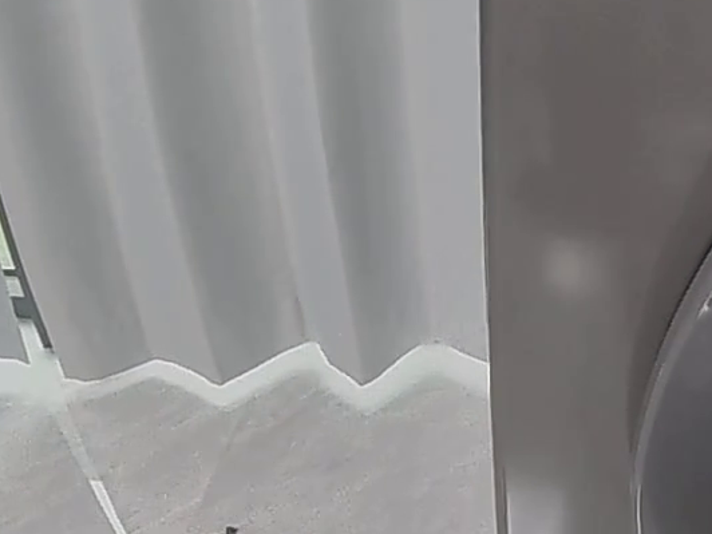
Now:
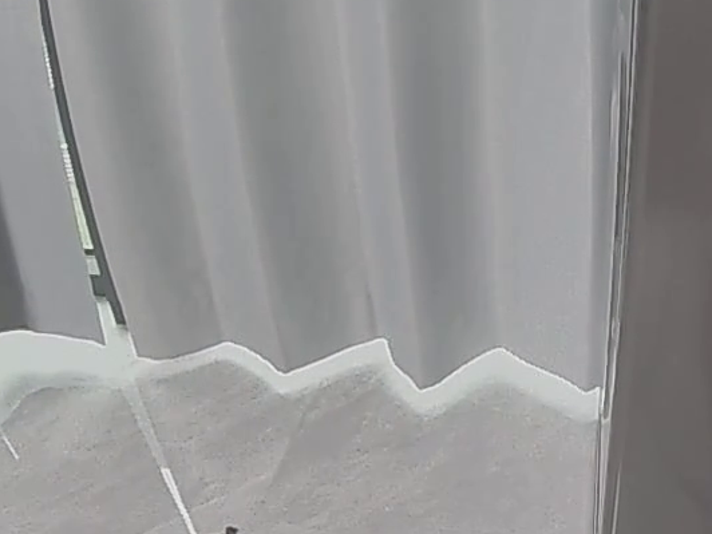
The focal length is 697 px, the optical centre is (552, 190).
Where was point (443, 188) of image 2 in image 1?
[363, 200]
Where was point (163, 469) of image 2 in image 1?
[98, 491]
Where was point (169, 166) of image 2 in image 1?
[86, 184]
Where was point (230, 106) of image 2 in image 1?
[144, 121]
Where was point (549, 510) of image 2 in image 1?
[481, 529]
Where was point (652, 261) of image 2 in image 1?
[515, 297]
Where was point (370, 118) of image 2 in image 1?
[285, 130]
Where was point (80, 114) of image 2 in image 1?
out of view
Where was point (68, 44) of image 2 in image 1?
out of view
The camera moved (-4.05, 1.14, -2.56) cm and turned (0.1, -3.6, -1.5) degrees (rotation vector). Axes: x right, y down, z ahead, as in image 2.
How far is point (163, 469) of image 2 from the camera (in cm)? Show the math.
Same point in image 1: (98, 491)
Lens distortion: too large to triangulate
Estimated depth ≈ 79.8 cm
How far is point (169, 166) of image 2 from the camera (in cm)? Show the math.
Same point in image 1: (86, 184)
Lens distortion: too large to triangulate
Estimated depth ≈ 89.6 cm
